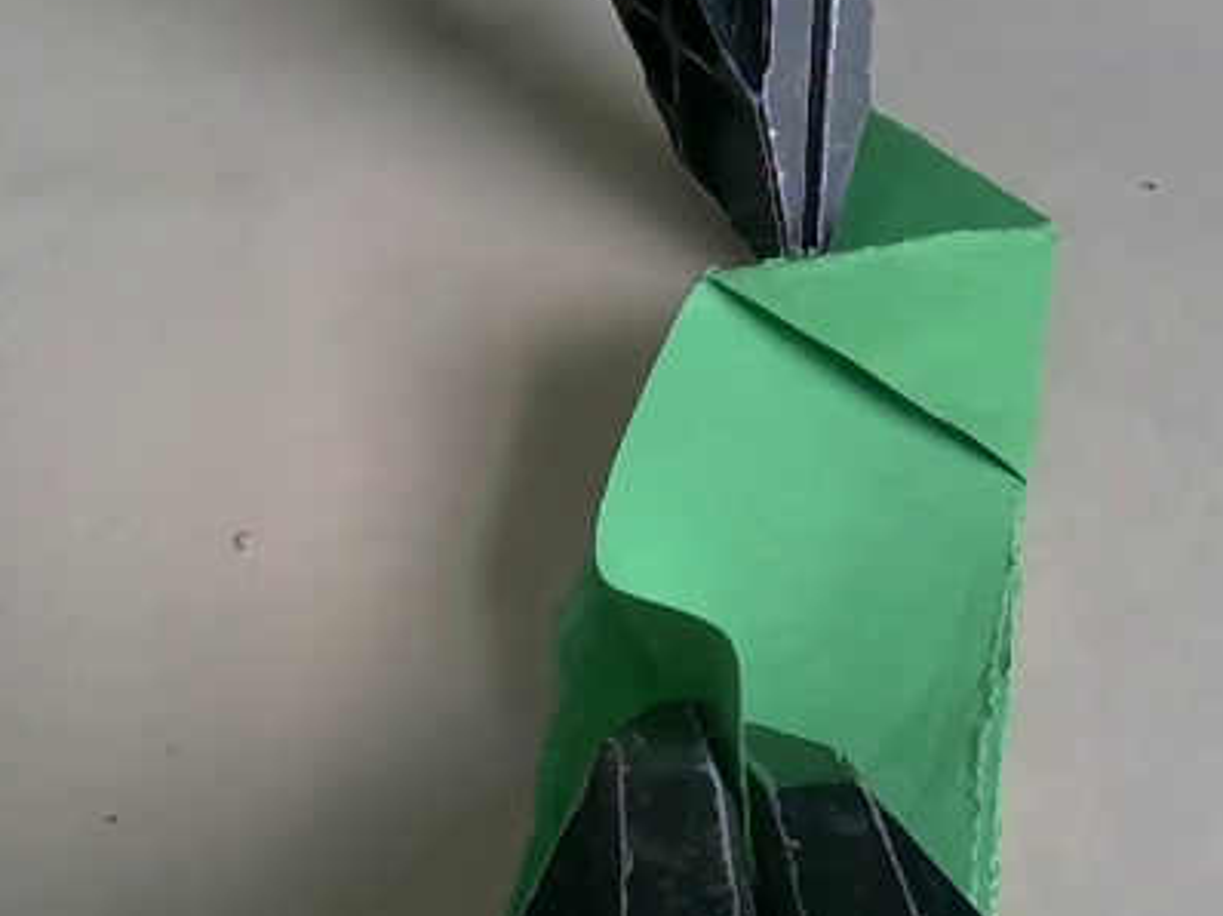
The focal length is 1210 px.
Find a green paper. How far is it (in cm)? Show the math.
Location: (806, 551)
Opposite edges: (568, 605), (1006, 716)
Apparent size = sqrt((1006 - 568)**2 + (716 - 605)**2) = 452 px
Physical size ~ 4.4 cm
Distance from the camera = focal length * physical size / apparent size = 1210 * 4.4 / 452 = 11.8 cm
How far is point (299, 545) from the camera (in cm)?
11.8
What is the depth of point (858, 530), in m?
0.123
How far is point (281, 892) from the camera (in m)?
0.098
